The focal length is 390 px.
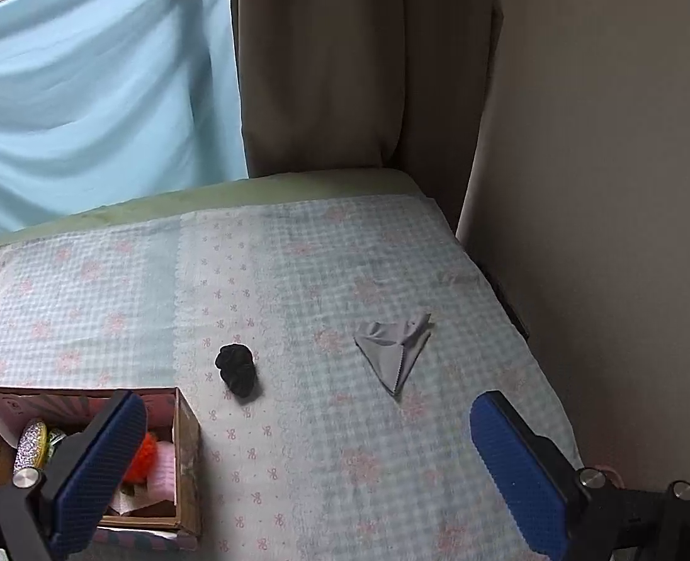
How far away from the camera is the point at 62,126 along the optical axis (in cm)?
80.9

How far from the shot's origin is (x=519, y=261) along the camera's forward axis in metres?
0.815

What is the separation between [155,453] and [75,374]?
0.240 m

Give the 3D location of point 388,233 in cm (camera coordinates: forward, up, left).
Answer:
(75.1, 9.2, -8.6)

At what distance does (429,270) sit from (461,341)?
156 millimetres

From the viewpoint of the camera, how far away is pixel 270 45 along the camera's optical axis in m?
0.682

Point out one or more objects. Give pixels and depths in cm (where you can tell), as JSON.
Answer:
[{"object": "plain wall", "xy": [651, 170]}, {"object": "light blue draped sheet", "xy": [53, 126], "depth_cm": 79.7}]

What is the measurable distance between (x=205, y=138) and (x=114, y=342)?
0.682 m

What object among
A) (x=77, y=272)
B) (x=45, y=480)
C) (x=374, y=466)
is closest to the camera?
(x=45, y=480)

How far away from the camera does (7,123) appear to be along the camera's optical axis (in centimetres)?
72.4

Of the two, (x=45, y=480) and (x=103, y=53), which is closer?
(x=45, y=480)

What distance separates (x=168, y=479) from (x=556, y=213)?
0.778m

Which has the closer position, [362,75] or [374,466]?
[374,466]

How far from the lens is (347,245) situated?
0.725 metres

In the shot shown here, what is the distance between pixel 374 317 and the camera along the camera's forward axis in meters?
0.614

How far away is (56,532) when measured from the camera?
52 mm

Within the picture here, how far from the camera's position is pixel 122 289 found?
632 mm

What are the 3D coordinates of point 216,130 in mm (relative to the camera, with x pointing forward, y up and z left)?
(991, 427, 353)
